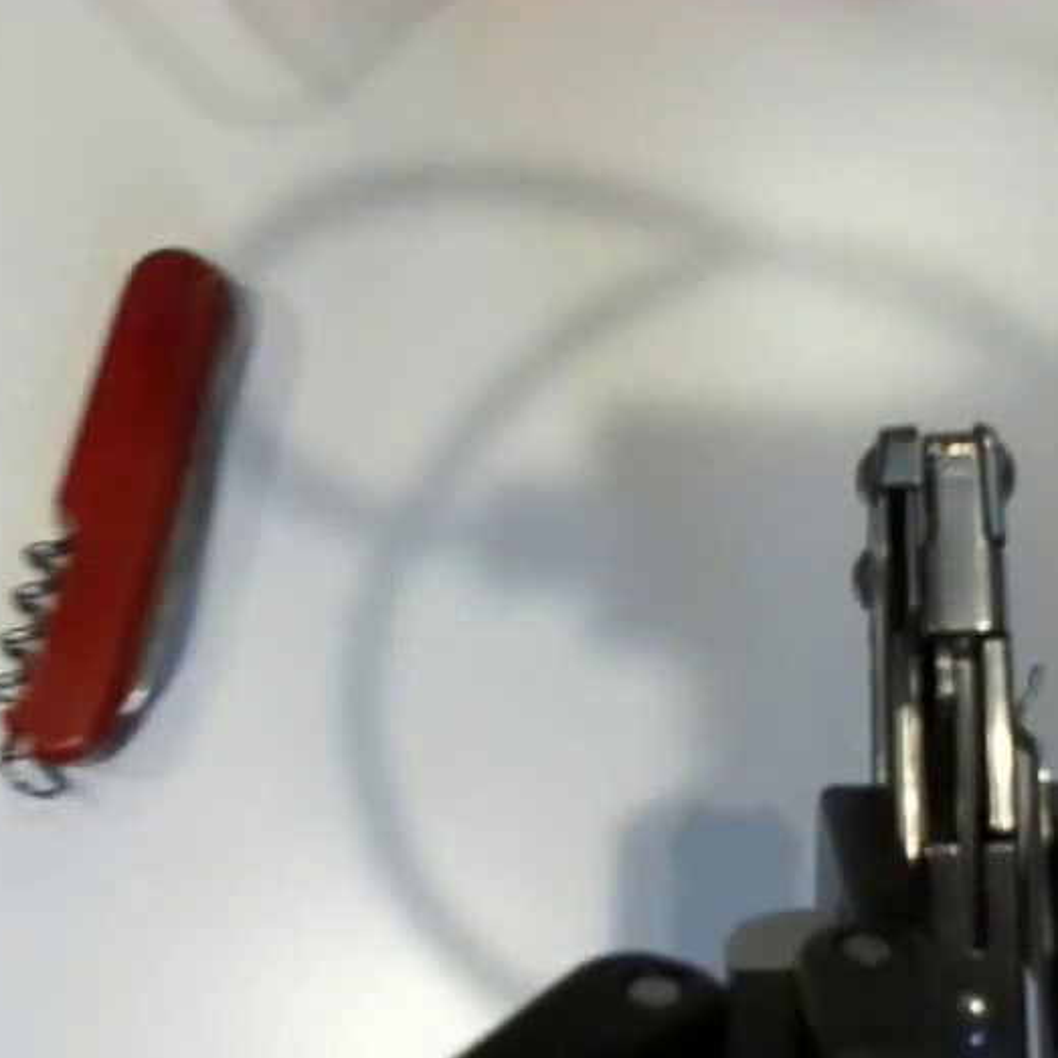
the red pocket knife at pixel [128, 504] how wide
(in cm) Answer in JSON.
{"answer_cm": 2.6}
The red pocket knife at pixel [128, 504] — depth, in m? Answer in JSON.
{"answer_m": 0.254}
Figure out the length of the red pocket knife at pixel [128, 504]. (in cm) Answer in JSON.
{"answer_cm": 9.9}
